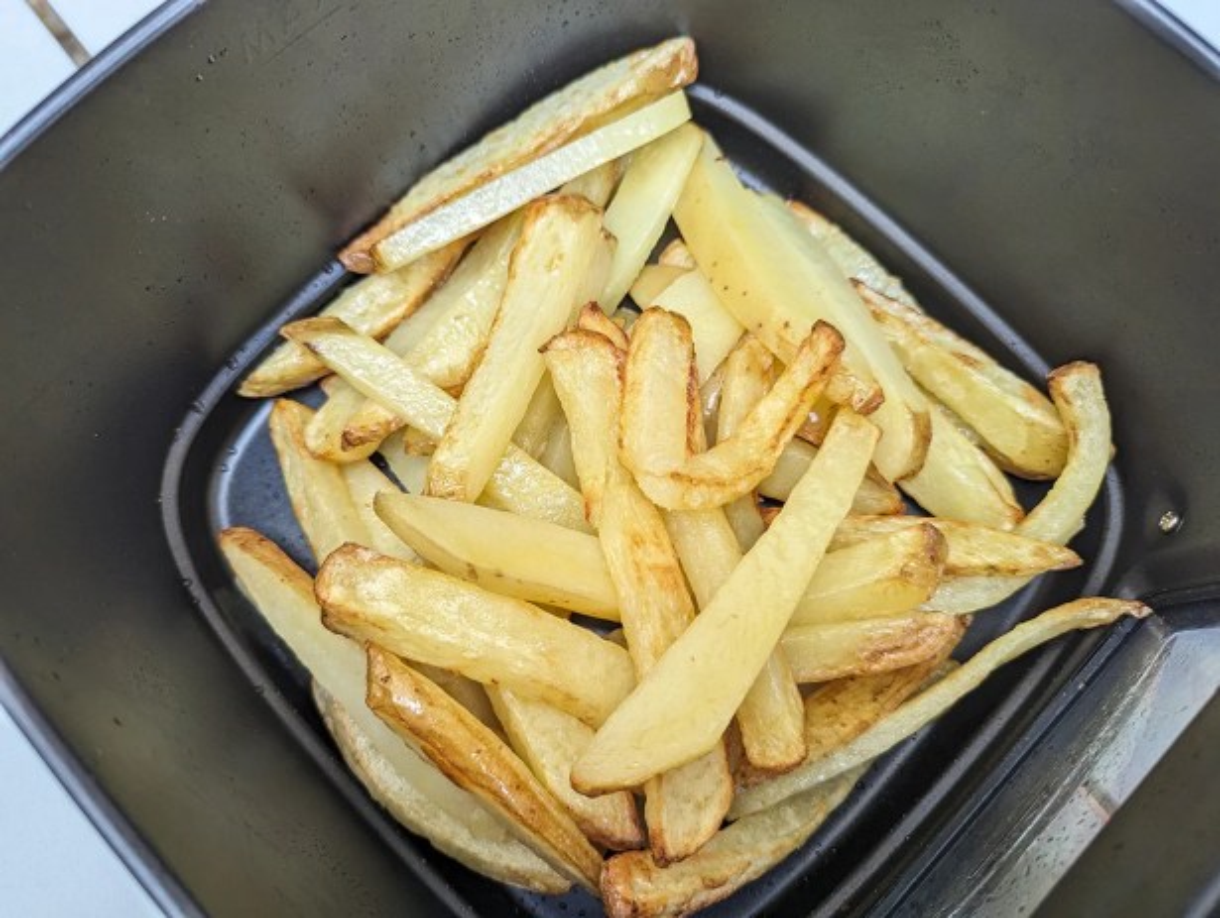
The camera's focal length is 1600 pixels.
Prompt: In this image, is the spot at pixel <971, 125> over 20 cm away from the camera? Answer in JSON.
Response: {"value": true}

Prompt: what's the gap in depth from the spot at pixel <469, 760> to the spot at pixel <110, 18>
(in centimetres) A rough figure will do. Answer in JSON.
Response: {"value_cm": 7}

Prompt: Let me know the depth of the pale french fry at <937, 698>. (in centimetres) A rough figure will do. Answer in JSON.
Response: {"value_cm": 30}

Prompt: Depth estimate for the spot at pixel <544, 552>, please. (in centimetres) A rough figure will do. Answer in JSON.
Response: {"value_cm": 29}

Prompt: What's the spatial distance between the pale french fry at <937, 698> and the spot at pixel <110, 18> (centimetres)? A rough figure will do. Answer in JSON.
Response: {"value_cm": 23}

Prompt: Let me check the distance from the spot at pixel <544, 552> to the spot at pixel <469, 760>. (in centimetres) A rough figure will do. Answer in JSON.
Response: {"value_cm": 4}

